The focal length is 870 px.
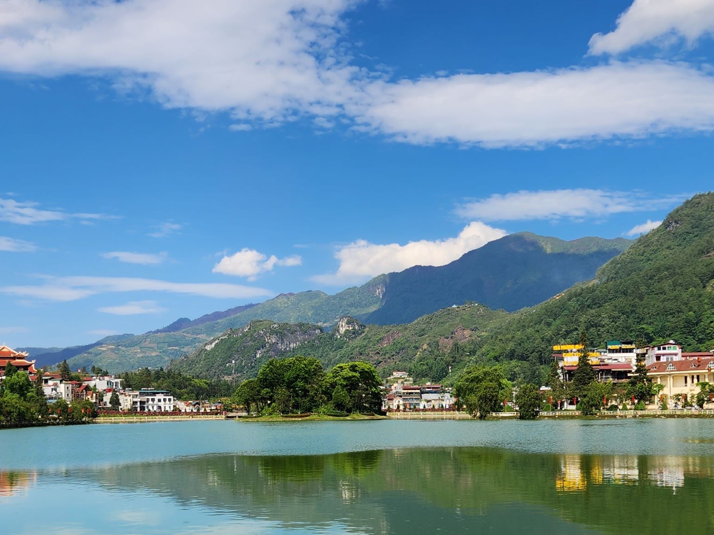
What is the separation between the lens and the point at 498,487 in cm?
3247

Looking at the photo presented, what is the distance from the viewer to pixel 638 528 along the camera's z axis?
22265 mm

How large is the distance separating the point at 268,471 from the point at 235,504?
13081mm

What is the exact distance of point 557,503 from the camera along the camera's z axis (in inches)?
1082

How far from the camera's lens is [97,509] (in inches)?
1050

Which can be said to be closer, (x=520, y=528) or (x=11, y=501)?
(x=520, y=528)

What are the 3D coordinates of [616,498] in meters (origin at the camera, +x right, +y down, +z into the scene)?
(8.55, 7.75, 28.57)

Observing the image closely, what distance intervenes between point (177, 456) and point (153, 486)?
20111 mm

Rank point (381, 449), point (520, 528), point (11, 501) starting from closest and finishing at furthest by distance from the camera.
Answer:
point (520, 528)
point (11, 501)
point (381, 449)

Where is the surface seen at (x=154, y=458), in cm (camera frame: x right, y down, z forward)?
(-1237, 1179, 5121)

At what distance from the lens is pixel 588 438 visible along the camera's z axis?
224 ft

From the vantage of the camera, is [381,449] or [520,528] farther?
[381,449]

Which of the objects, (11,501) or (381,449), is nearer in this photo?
(11,501)

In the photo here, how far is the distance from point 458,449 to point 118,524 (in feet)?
120

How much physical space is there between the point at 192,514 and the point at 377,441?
46197mm

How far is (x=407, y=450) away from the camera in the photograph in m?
57.2

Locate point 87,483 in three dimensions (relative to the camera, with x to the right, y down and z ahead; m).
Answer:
(-11.58, 9.31, 35.67)

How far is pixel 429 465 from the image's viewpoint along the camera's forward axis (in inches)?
1728

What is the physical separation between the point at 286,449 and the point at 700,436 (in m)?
33.9

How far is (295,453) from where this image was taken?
5555 centimetres

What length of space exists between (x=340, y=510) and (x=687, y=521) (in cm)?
974

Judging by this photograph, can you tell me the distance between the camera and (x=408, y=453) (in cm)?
5375

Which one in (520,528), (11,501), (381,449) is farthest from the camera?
(381,449)
